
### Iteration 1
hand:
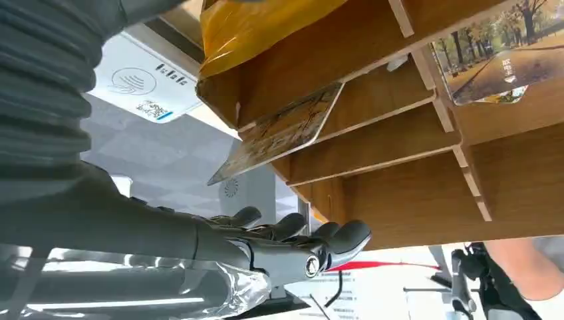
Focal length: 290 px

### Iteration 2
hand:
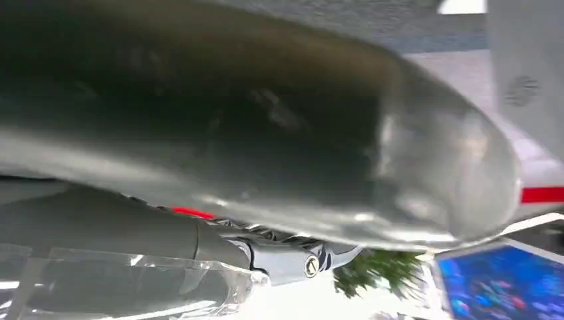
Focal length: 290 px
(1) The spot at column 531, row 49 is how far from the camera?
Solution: Roughly 77.0 centimetres
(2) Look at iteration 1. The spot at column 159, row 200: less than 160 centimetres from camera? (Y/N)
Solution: N
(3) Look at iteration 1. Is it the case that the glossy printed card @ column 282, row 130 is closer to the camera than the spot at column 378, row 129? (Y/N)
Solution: Y
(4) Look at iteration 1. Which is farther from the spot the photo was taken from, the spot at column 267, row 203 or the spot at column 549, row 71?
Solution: The spot at column 267, row 203
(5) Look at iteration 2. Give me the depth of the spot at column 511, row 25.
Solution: Roughly 80.2 centimetres
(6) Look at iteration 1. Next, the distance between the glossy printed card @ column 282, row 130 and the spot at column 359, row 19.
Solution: Roughly 5.8 centimetres
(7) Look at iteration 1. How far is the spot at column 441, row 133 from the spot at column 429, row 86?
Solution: Roughly 2.7 centimetres
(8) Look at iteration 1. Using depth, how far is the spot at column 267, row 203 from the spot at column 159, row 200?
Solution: Roughly 243.5 centimetres
